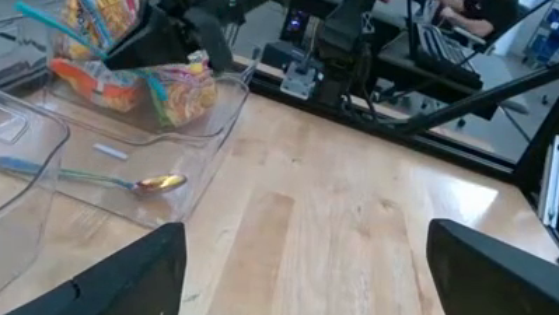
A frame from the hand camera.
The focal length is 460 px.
(1) Camera distance of pixel (63,221)? In inches, please. Just the number.
Solution: 14.9
(2) Find which of pixel (161,272) and pixel (194,2) lies farther from the camera.
Solution: pixel (194,2)
(3) Pixel (159,112): how much farther than pixel (318,245)? In inches, please. Just the number.
Solution: 3.3
(4) From the camera, how far is pixel (185,156)? In inches, please. Just the number.
Solution: 21.0
(5) Is the separation between pixel (383,214) and the camera under 40 in? Write 1 for yes and 0 for no.
Solution: 1
(6) What's the straight distance from pixel (185,156) over to pixel (194,2)? In inches, please. Just the number.
Solution: 7.3
(7) How far is pixel (159,112) to pixel (161,272)? In inches, please. Just the number.
Solution: 19.1
